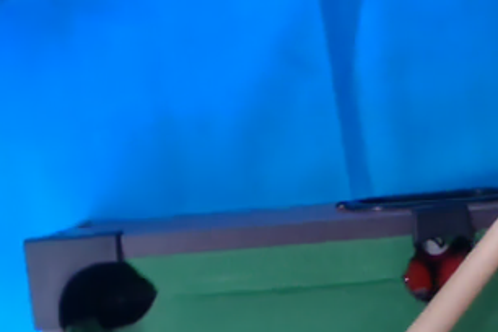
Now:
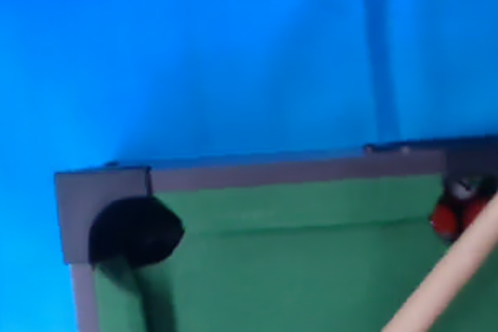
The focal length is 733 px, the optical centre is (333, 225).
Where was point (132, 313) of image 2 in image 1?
out of view
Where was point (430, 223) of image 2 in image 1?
[404, 281]
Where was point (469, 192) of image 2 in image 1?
[442, 249]
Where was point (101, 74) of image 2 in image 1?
[75, 135]
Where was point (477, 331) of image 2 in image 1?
out of view
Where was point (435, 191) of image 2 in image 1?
[407, 251]
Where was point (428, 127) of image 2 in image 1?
[401, 185]
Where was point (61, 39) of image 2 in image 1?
[34, 102]
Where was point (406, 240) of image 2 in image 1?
[379, 300]
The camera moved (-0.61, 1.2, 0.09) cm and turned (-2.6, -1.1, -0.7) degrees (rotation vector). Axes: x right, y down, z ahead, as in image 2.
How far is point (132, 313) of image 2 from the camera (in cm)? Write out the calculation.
Same point in image 1: out of view, so can't triangulate
Estimated depth ≈ 31.6 cm
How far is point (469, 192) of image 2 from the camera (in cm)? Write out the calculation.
Same point in image 1: (442, 249)
Lens distortion: small
Without the rotation = (442, 249) rotated by (2.6, 1.1, 0.7) degrees = (456, 217)
Disparity in y = 217 - 192 = 25 px
Pixels from centre = 217 - 225 = -8 px
Depth = (focal length × move down - pixels from centre × move ahead) / disparity = (733 × 1.2 - (-8) × 0.09) / 25 = (879.6 - (-0.72)) / 25 = 880.32 / 25 = 35.2 cm
